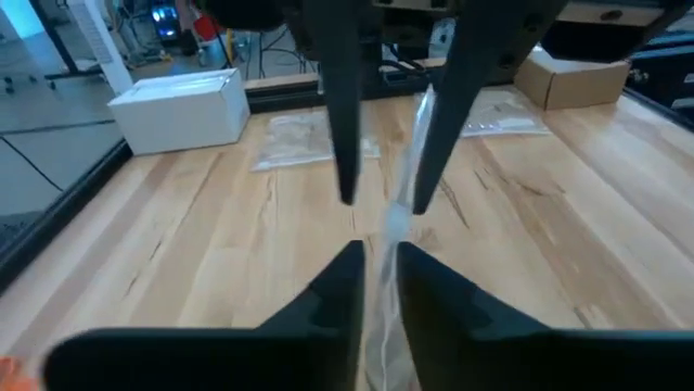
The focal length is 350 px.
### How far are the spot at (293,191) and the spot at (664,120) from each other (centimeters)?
The actual distance between the spot at (293,191) and the spot at (664,120) is close to 46.5 centimeters.

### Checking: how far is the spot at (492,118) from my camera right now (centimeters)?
The camera sees the spot at (492,118) at a depth of 48.1 centimeters.

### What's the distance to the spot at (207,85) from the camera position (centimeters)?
Looking through the camera, the spot at (207,85) is about 48.3 centimeters away.

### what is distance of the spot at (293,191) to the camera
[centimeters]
The z-distance from the camera to the spot at (293,191) is 39.8 centimeters.

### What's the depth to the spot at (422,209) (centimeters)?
From where the picture was taken, the spot at (422,209) is about 11.5 centimeters away.

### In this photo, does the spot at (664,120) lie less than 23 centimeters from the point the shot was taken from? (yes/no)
no

